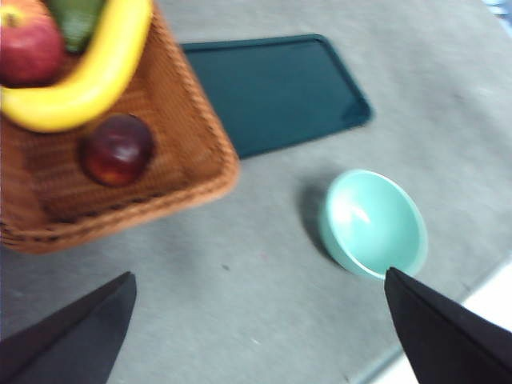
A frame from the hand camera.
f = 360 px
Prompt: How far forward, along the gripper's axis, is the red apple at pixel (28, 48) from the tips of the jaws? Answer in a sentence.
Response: The remaining forward travel before the fingers are even with the red apple at pixel (28, 48) is 21.4 cm.

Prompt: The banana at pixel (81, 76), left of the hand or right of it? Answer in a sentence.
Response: Horizontally, the banana at pixel (81, 76) is offset from the gripper to the left.

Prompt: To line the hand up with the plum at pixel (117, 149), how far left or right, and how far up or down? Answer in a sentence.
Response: Aiming the tool tip at the plum at pixel (117, 149) without moving forward requires 11.8 cm left and 0.1 cm up.

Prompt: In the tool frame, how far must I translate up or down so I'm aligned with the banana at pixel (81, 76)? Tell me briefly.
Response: You'd move 5.4 cm up.

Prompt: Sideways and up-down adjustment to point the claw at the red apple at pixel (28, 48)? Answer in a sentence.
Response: The end effector points straight at the red apple at pixel (28, 48) after shifting 19.2 cm left and 7.7 cm up.

